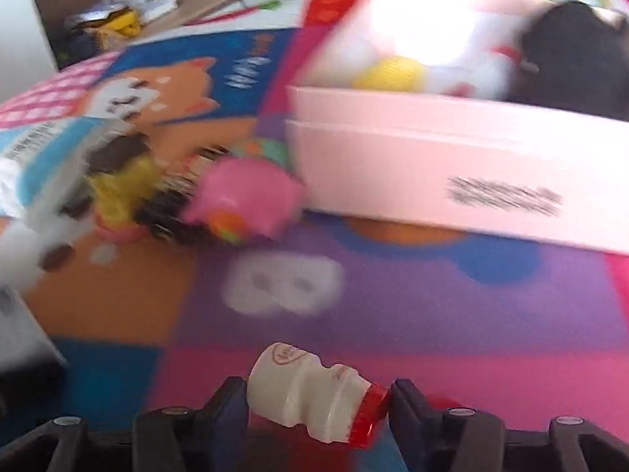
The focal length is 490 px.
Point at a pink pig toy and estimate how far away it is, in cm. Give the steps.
Position in the image: (242, 198)
Edges: (227, 241), (265, 159)
Apparent size = sqrt((265 - 227)^2 + (241 - 159)^2) = 90 px
True size: about 4.1 cm
Distance = focal length * true size / apparent size = 490 * 4.1 / 90 = 22.3 cm
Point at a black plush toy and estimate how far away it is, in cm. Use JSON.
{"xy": [578, 67], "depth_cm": 22.3}
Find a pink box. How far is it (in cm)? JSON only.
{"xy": [501, 168], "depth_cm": 19.2}
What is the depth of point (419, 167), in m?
0.20
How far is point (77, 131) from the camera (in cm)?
27.5
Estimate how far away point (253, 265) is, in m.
0.22
